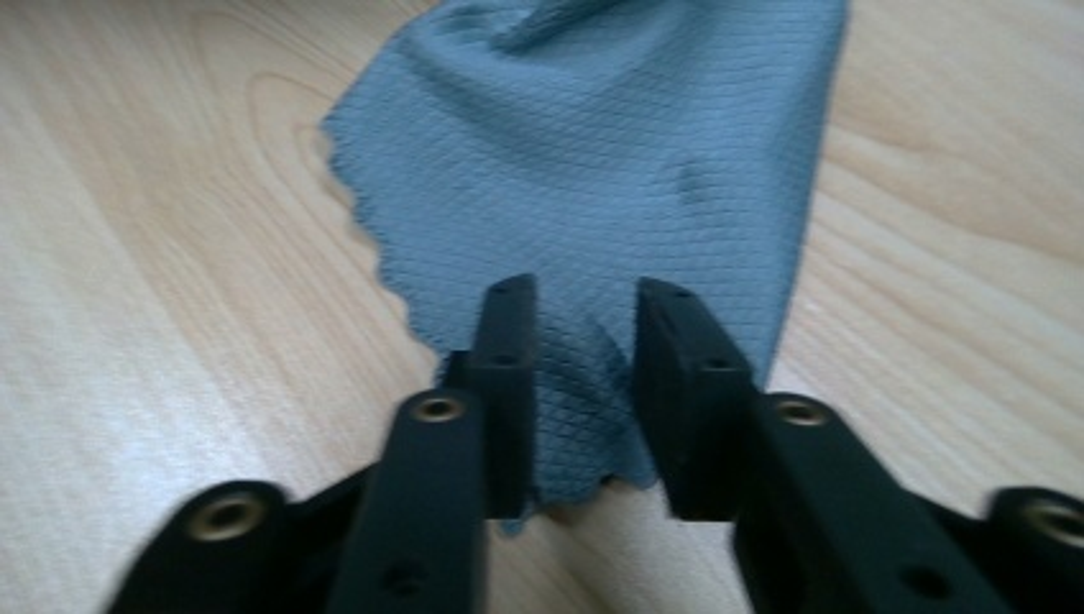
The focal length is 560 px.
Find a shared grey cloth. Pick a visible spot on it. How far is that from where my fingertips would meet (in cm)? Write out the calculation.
Where the fingertips would meet: pixel (585, 339), depth: about 11.2 cm
Shared grey cloth: pixel (576, 136), depth: about 11.9 cm
Forward = object depth - fingertip depth = 11.9 - 11.2 = 0.7 cm
Right of the fingertips: about -0.1 cm
Down from the fingertips: about -4.3 cm
Distance = sqrt(forward^2 + right^2 + down^2) = sqrt(0.7^2 + (-0.1)^2 + (-4.3)^2) = 4.4 cm
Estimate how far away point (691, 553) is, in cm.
10.0
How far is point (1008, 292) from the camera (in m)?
0.130
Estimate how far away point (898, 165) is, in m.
0.145
